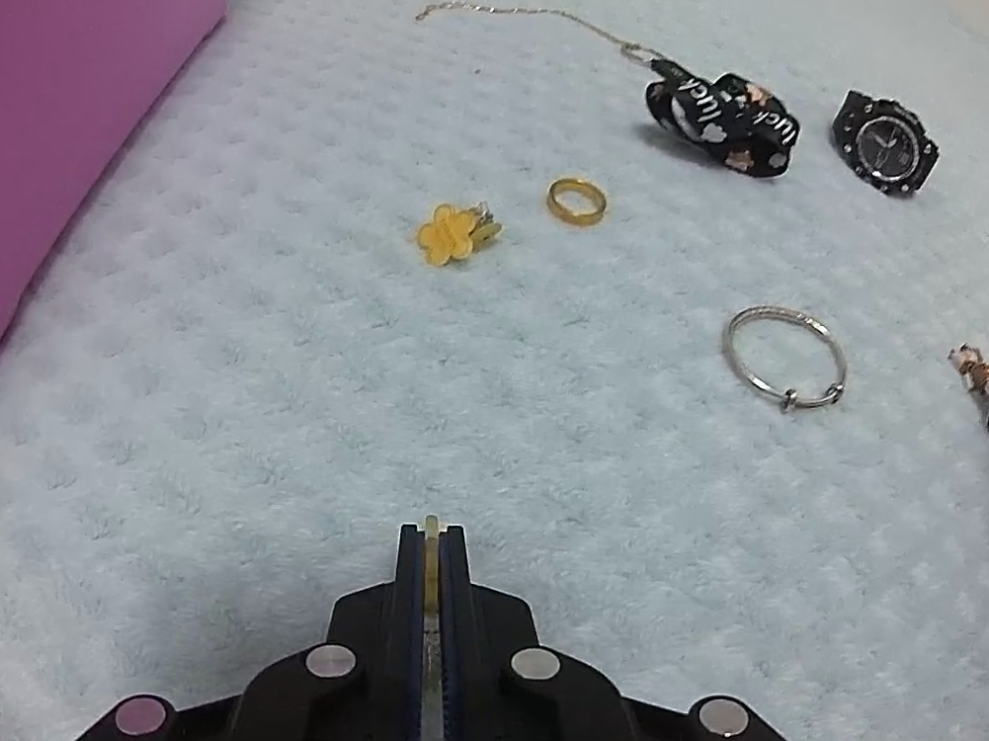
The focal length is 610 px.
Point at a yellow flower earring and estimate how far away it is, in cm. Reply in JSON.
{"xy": [455, 231], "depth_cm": 18.8}
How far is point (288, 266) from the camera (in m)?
0.186
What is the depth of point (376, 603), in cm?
9.2
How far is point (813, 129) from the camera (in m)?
0.280
